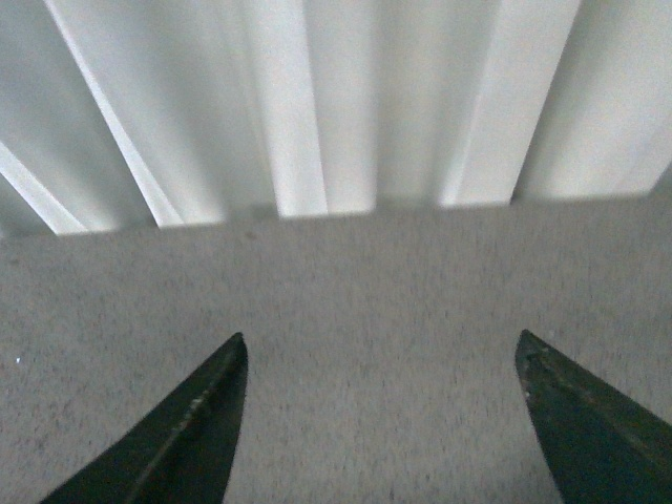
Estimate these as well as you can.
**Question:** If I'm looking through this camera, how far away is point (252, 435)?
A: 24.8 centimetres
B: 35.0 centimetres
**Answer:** B

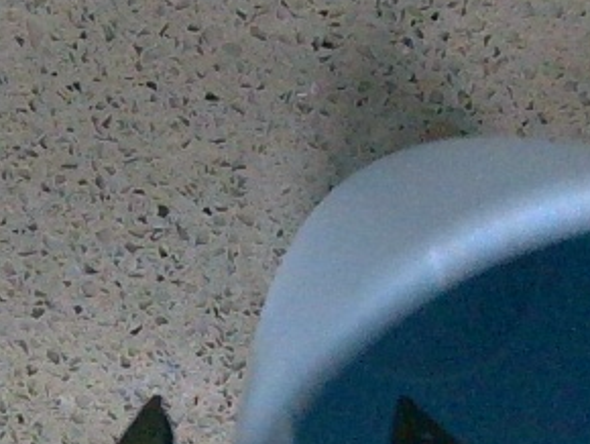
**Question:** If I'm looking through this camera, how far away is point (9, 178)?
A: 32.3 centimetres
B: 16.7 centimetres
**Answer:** B

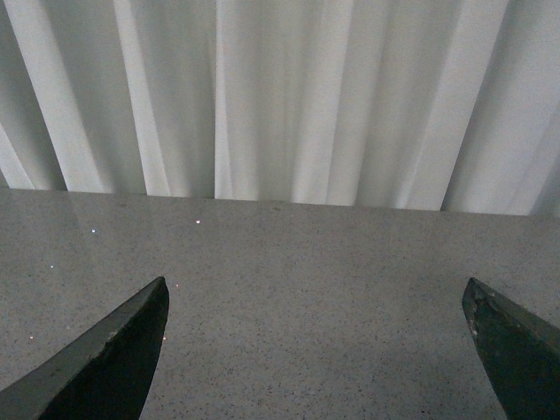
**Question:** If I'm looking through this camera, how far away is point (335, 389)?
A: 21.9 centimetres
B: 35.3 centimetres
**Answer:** B

